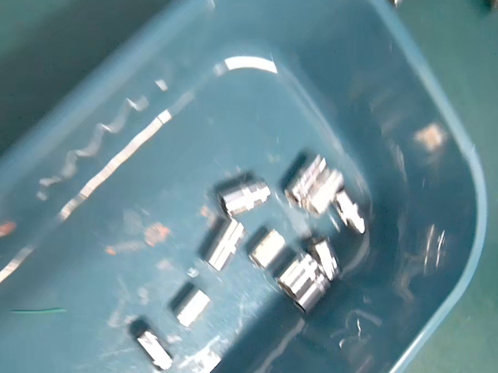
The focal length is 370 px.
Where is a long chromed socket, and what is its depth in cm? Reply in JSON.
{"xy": [229, 236], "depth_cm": 20.3}
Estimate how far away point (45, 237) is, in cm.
18.1
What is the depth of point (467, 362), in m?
0.261
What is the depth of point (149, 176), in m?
0.191
